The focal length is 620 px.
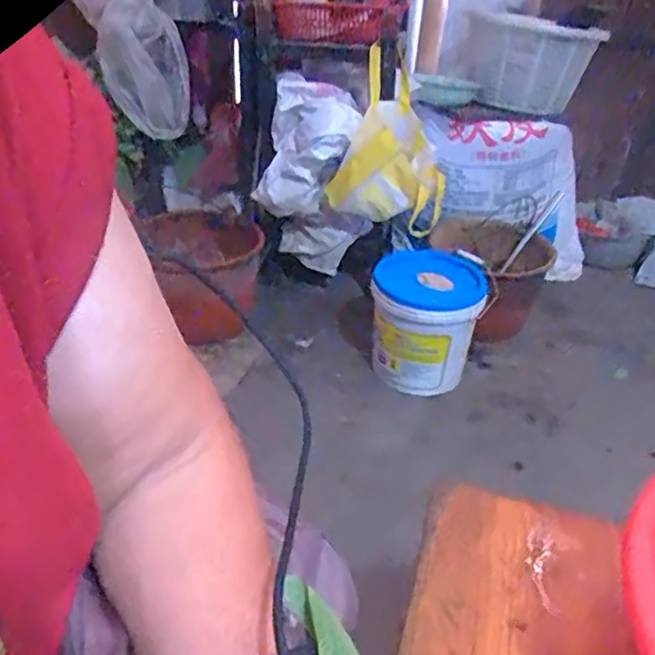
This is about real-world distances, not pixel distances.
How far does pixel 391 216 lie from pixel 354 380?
419 mm

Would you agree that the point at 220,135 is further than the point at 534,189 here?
Yes

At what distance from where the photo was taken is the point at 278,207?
4.776ft

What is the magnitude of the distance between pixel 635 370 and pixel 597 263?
1.354 feet

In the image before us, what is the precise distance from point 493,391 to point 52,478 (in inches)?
50.28

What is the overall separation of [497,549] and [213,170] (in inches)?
53.99

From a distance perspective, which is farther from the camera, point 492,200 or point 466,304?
point 492,200

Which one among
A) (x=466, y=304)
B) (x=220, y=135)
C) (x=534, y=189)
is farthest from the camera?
(x=220, y=135)

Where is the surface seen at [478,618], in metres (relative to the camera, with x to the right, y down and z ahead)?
(0.103, 0.197, 0.419)

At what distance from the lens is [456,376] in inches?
53.68

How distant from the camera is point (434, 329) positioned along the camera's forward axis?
1204 mm

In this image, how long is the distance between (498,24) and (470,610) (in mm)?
1633

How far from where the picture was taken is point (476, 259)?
1.279 meters

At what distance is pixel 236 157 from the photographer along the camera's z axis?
156.9 centimetres

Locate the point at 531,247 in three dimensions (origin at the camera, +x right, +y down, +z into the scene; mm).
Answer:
(497, -194, 1503)

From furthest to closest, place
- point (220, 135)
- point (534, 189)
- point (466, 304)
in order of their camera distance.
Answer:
point (220, 135)
point (534, 189)
point (466, 304)

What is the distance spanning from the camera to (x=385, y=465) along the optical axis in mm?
1505

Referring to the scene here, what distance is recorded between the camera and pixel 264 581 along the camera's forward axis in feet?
0.982

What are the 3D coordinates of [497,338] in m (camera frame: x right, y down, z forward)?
(0.381, 0.023, 1.378)

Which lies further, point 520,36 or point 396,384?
point 520,36

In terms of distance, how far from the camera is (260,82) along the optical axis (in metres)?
1.420

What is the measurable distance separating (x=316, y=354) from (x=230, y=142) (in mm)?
584

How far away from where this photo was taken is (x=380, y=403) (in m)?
1.524
